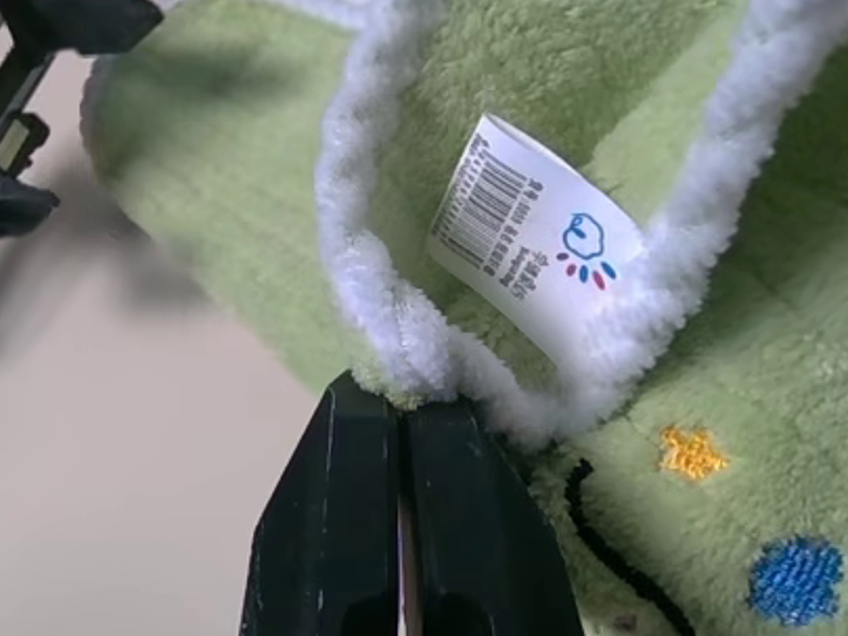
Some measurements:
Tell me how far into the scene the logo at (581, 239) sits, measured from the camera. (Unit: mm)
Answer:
About 129 millimetres
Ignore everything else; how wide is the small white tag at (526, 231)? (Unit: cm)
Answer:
About 3.1 centimetres
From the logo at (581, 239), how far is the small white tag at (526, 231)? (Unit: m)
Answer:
About 0.009 metres
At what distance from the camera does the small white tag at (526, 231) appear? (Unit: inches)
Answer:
About 5.2 inches
